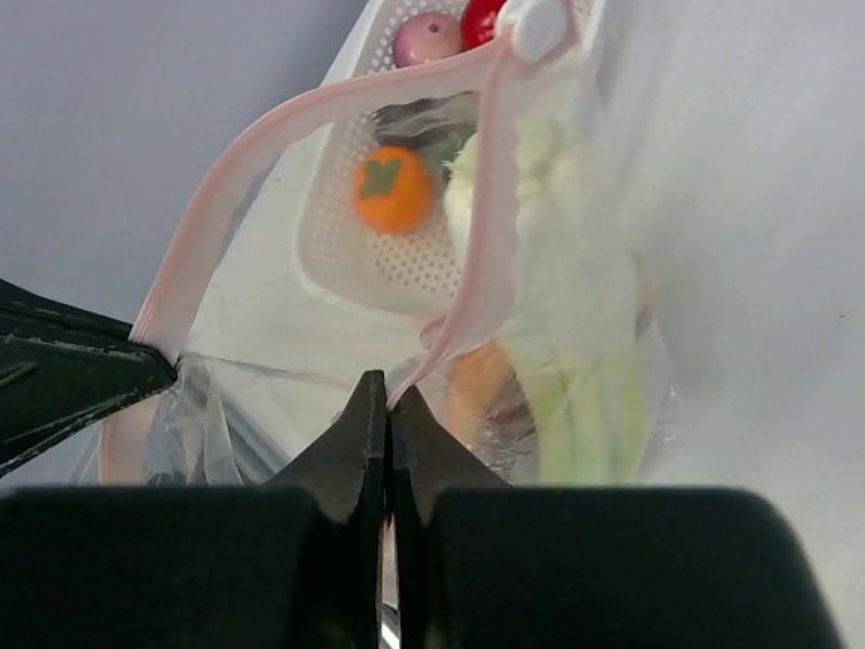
[INFO] gripper opening for the orange at (x=393, y=180): 77 mm
[INFO] sensor-to-tomato at (x=480, y=17) distance: 519 mm
[INFO] estimated depth of the orange at (x=393, y=180): 543 mm
